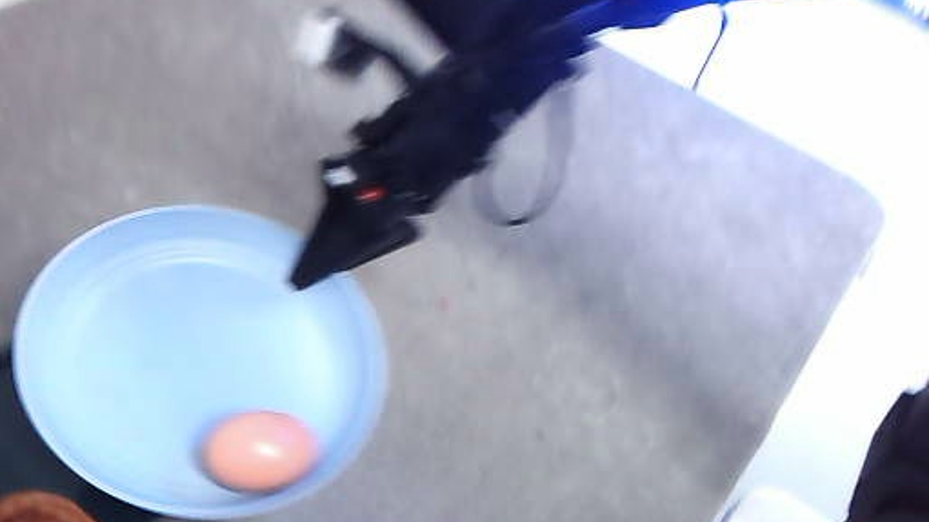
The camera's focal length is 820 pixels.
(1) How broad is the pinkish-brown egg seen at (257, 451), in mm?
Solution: 49 mm
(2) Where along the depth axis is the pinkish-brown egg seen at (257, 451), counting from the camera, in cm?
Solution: 49.7 cm
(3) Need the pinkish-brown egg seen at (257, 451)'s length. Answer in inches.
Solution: 2.8 in
